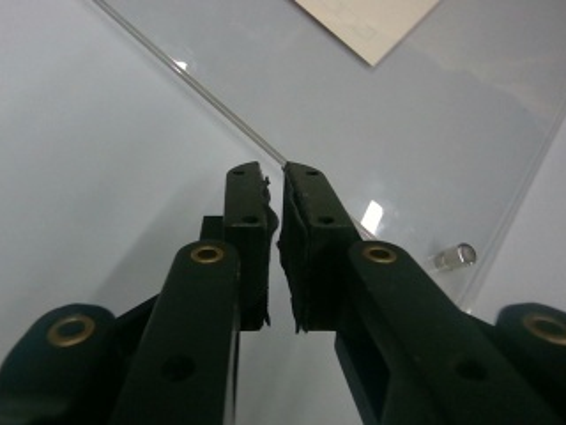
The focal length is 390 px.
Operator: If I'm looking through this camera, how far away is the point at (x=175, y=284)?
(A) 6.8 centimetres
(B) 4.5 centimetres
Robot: A
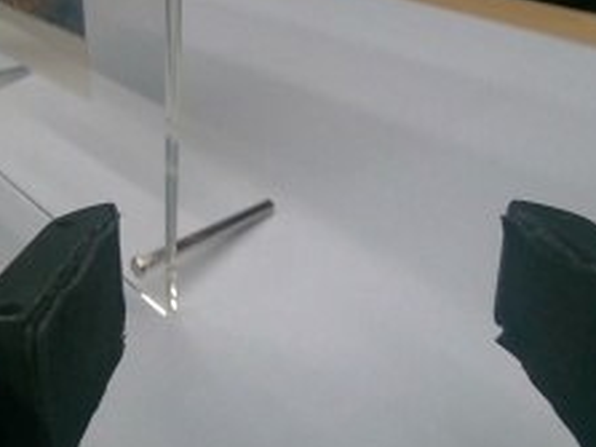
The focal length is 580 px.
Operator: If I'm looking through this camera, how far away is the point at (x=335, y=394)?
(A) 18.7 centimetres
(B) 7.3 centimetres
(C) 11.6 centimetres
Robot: A
